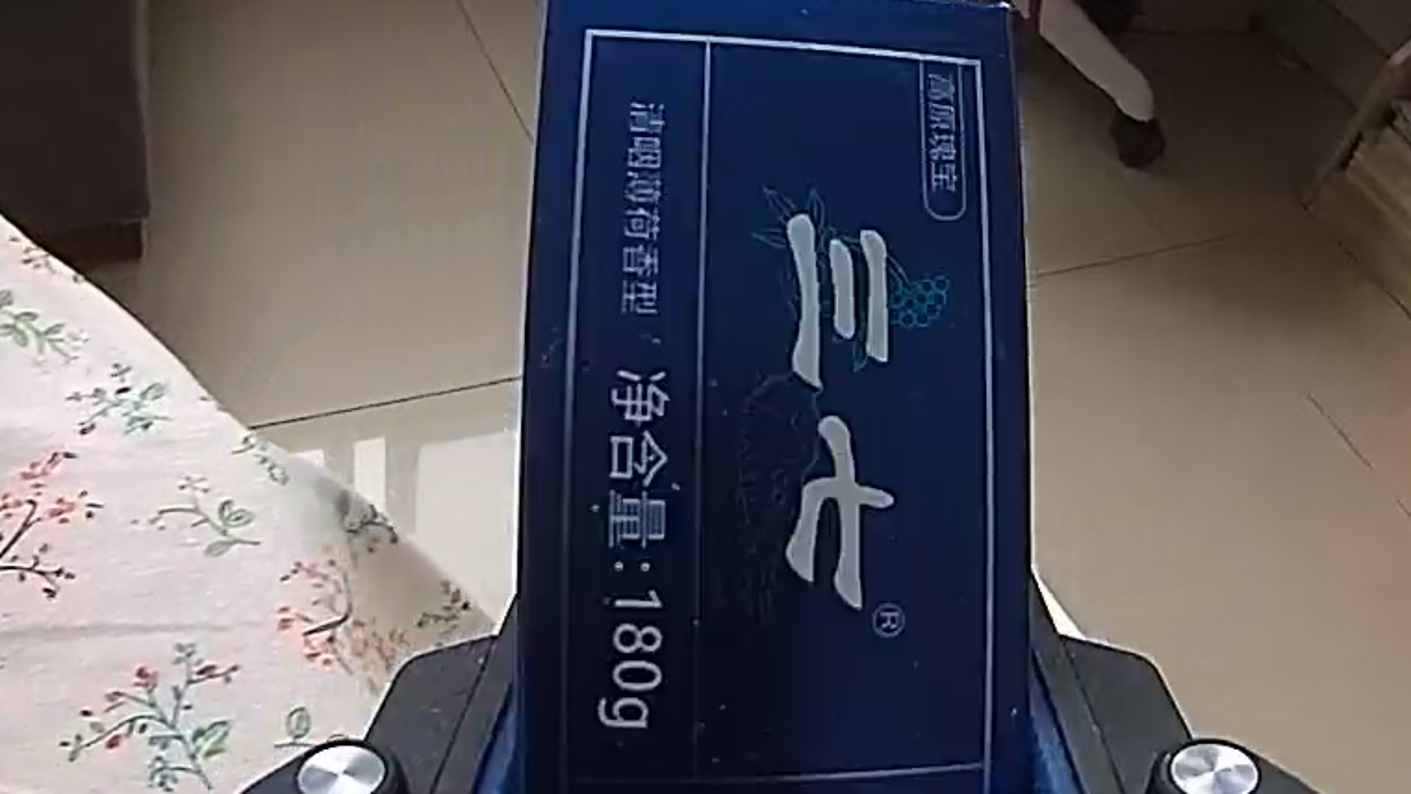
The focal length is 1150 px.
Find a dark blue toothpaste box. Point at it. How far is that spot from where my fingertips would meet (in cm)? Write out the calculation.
Where the fingertips would meet: at (775, 578), depth ≈ 13.1 cm
Dark blue toothpaste box: at (775, 318), depth ≈ 8.7 cm
Ahead = object depth - fingertip depth = 8.7 - 13.1 = -4.4 cm
Right of the fingertips ≈ 0.0 cm
Down from the fingertips ≈ -3.2 cm
Distance = √(ahead² + right² + down²) = √((-4.4)² + 0.0² + (-3.2)²) = 5.4 cm
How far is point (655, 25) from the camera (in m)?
0.090
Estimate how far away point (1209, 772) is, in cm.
7.7
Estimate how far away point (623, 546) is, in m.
0.081
